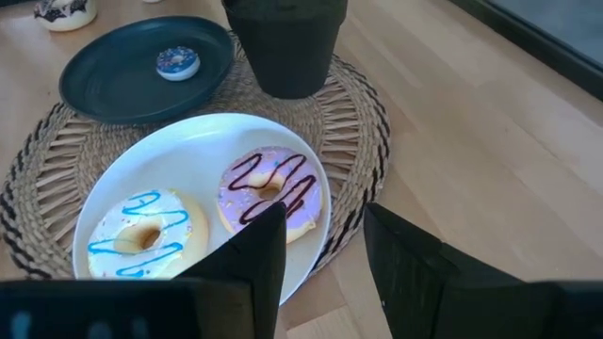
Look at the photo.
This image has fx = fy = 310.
offset from gripper axis to the cream donut @ [147, 243]: 0.125 m to the left; 0.076 m down
sideways offset of the white plate @ [179, 159] from fingertips: 0.126 m to the left
the black plate @ [114, 89] left-right relation to gripper: left
